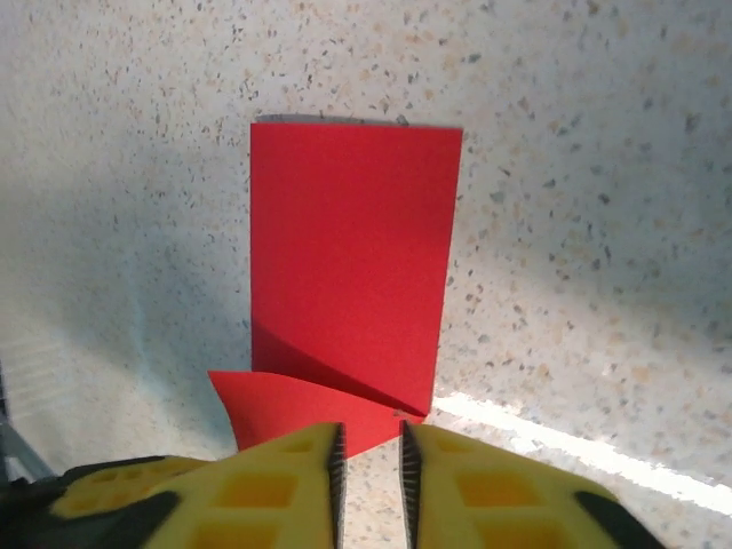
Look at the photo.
The surface at 703,158 and the surface at 615,143: distance, in m?
0.018

Taking the surface at 703,158 as the closer one, how much farther is the surface at 150,294, in m?
0.175

I'd like the distance from the camera to the surface at 618,203. [m]
0.109

Is the surface at 220,494 nearer to the camera than the surface at 615,143, or the other way round?
surface at 220,494

Quick one: how much further out is the surface at 146,289 than the surface at 255,109, in m?
0.091

